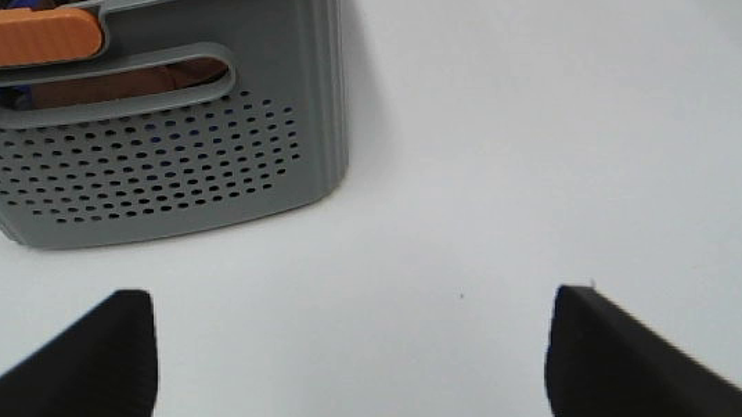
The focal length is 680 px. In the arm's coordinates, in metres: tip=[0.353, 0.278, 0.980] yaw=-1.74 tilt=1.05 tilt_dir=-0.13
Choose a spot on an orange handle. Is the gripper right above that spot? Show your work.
Orange handle: pixel (0, 38)
Spot straight below the gripper: below the picture
Offset right in the picture ≈ -0.148 m
Offset up in the picture ≈ 0.166 m
Picture right, in the arm's axes = (cos(yaw), sin(yaw)) = (cos(-1.74), sin(-1.74)) = (-0.168, -0.986)
Picture up, in the arm's axes = (-sin(yaw), cos(yaw)) = (0.986, -0.168)
Move = offset right × picture right + offset up × picture up = -0.148 × (-0.168, -0.986) + 0.166 × (0.986, -0.168) = (0.189, 0.118) m
Target = tip + move = (0.353, 0.278) + (0.189, 0.118) = (0.542, 0.396) m
Length of the move = √(0.189² + 0.118²) = 0.223 m
Lined up (within 0.02 m)? 0.223 ≥ 0.02, so no
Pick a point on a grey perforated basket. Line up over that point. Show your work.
Grey perforated basket: pixel (159, 158)
Spot straight below the gripper: below the picture
Offset right in the picture ≈ -0.112 m
Offset up in the picture ≈ 0.182 m
Picture right, in the arm's axes = (cos(yaw), sin(yaw)) = (cos(-1.74), sin(-1.74)) = (-0.168, -0.986)
Picture up, in the arm's axes = (-sin(yaw), cos(yaw)) = (0.986, -0.168)
Move = offset right × picture right + offset up × picture up = -0.112 × (-0.168, -0.986) + 0.182 × (0.986, -0.168) = (0.198, 0.080) m
Target = tip + move = (0.353, 0.278) + (0.198, 0.080) = (0.551, 0.358) m
Length of the move = √(0.198² + 0.080²) = 0.214 m
Lined up before the move (within 0.02 m)? 0.214 ≥ 0.02, so no
